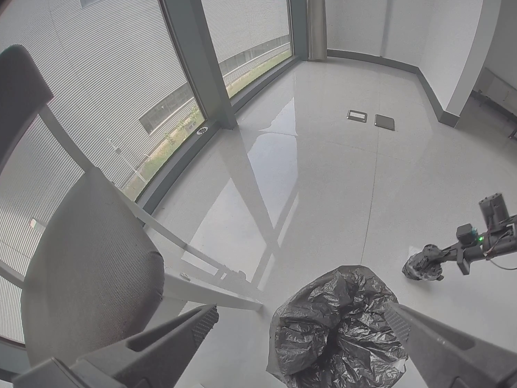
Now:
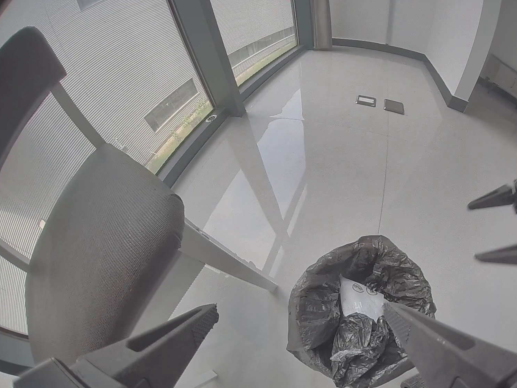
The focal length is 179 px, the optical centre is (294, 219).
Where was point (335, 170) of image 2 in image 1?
[323, 188]
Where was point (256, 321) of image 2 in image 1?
[242, 338]
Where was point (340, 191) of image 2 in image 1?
[327, 210]
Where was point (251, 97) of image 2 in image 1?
[243, 108]
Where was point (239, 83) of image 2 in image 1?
[231, 94]
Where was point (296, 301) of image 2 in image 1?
[276, 330]
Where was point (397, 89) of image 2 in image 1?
[388, 103]
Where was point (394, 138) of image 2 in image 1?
[383, 155]
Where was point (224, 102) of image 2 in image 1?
[215, 114]
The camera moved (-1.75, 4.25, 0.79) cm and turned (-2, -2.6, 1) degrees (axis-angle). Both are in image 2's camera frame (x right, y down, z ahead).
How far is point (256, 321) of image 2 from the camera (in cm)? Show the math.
Same point in image 1: (242, 338)
Lens distortion: too large to triangulate
Depth by eye: about 46.5 cm
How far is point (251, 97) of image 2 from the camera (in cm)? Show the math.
Same point in image 1: (243, 108)
Lens distortion: too large to triangulate
Depth by eye: about 104.0 cm
